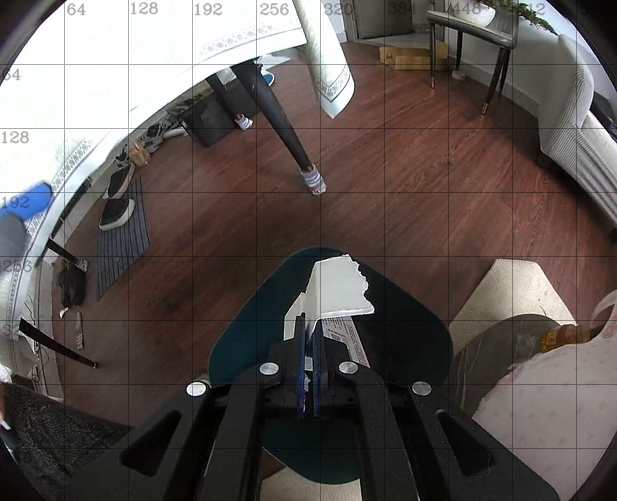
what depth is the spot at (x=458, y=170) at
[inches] It's 23.8 inches away.
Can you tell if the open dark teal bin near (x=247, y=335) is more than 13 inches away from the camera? no
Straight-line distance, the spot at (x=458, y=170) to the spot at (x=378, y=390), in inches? It comes to 30.7 inches.
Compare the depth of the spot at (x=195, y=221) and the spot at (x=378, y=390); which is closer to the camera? The spot at (x=378, y=390) is nearer the lens.
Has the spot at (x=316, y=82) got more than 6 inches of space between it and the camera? yes
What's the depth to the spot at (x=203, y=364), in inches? Depth: 20.6 inches.
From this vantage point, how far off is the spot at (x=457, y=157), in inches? 24.7 inches or so.
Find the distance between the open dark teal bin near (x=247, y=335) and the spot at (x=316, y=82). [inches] Roughly 15.7 inches.
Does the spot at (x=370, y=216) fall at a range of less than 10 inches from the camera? no
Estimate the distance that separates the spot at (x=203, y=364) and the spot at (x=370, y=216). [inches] Just about 22.8 inches.
